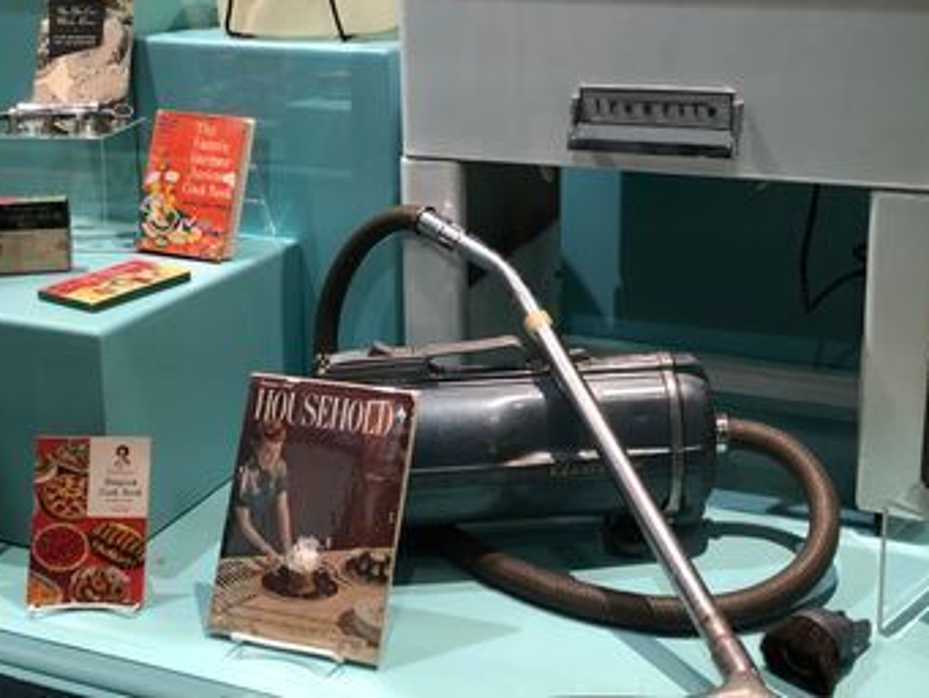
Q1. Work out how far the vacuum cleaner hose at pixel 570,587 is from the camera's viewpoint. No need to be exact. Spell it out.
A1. Two hundred forty-five centimetres.

